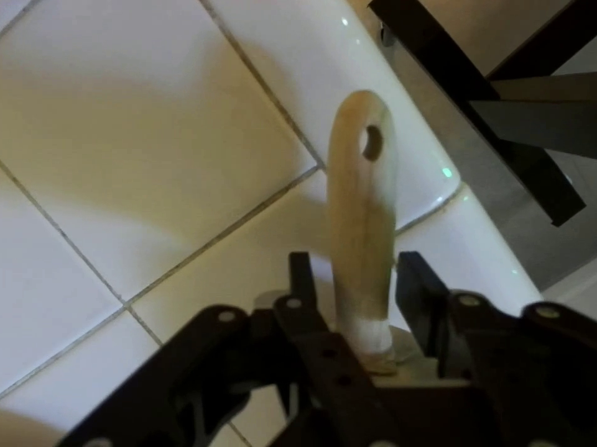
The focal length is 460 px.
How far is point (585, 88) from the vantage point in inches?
21.23

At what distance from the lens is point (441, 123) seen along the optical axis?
101.3 cm

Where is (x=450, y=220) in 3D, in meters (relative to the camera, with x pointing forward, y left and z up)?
(0.184, -0.060, 0.001)

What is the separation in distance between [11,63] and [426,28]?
858 mm

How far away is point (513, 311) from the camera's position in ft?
0.63

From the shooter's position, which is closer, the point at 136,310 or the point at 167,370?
the point at 167,370

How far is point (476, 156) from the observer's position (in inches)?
40.50

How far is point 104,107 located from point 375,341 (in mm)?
137

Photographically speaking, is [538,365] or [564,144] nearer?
[538,365]

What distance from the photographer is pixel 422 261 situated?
6.25 inches

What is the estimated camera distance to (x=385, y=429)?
0.07 meters

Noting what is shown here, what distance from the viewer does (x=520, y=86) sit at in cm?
71.3

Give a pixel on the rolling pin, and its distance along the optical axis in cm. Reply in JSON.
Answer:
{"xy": [362, 212], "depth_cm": 14.5}

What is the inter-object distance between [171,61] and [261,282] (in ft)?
0.31

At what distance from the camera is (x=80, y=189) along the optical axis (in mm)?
186

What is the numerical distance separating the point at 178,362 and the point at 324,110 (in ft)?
0.37

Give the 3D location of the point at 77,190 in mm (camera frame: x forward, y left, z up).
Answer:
(186, 93, 14)

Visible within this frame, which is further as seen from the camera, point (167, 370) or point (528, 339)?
point (528, 339)
